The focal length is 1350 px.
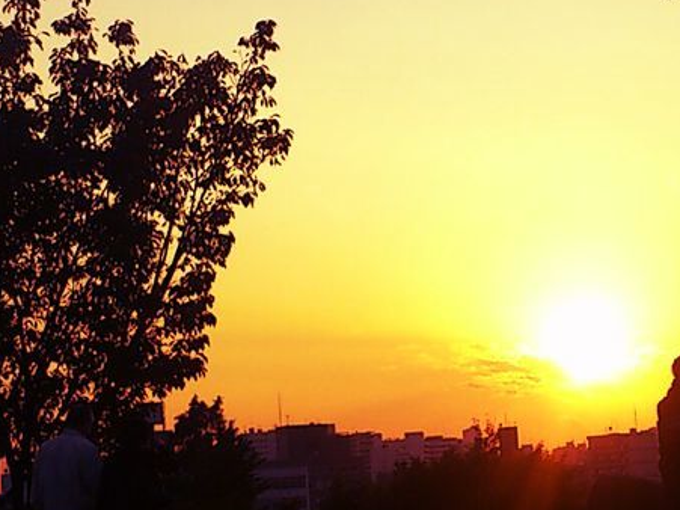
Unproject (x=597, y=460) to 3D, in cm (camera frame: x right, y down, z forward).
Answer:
(886, 709, 4569)

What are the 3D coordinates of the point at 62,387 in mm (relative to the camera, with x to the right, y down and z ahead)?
(-4216, 2043, 21364)

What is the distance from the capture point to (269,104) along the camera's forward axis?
2319cm

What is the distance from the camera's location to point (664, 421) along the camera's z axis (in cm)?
1559

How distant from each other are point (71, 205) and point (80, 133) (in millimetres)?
1206

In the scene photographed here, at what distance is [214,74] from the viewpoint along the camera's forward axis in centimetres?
2287

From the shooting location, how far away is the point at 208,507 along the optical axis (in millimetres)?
23263

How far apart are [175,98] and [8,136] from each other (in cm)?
269

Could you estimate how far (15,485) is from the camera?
21.6m

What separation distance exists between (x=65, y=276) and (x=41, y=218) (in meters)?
0.96

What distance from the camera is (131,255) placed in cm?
2134

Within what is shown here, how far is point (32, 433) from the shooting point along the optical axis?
70.2ft

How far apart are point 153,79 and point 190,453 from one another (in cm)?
611

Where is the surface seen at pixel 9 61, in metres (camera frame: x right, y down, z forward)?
(-5.14, -3.02, 22.40)

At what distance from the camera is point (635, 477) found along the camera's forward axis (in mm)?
23534

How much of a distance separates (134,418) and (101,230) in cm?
664

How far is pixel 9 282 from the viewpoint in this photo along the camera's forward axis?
21213 mm
